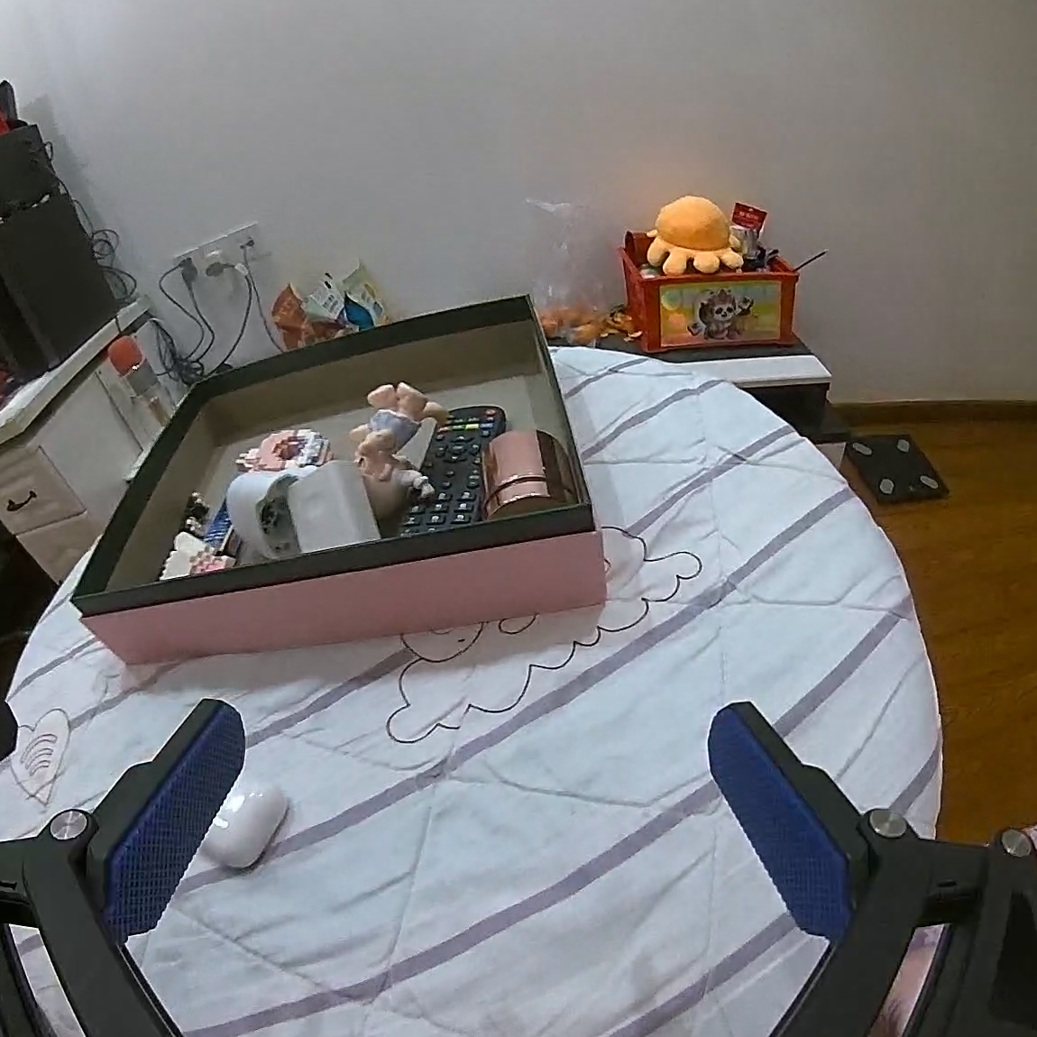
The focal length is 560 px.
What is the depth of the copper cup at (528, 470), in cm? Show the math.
Physical span ≈ 4.2 cm
Edges: (484, 478), (570, 463)
Span in pixels = √((570 − 484)² + (478 − 463)²) = 87 px
Depth = focal length × physical span / span in pixels = 560 × 4.2 / 87 = 27.0 cm
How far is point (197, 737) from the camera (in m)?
0.090
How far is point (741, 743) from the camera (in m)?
0.094
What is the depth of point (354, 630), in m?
0.263
